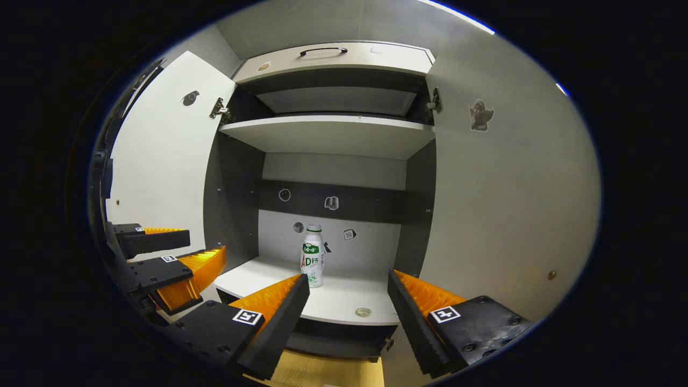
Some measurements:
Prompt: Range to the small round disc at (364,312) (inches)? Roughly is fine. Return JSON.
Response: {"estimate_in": 12}

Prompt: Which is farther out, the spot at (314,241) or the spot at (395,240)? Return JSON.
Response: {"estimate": "spot at (395,240)"}

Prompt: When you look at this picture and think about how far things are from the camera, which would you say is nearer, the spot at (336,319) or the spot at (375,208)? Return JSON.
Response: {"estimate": "spot at (336,319)"}

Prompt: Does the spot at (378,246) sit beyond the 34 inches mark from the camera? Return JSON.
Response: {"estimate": false}

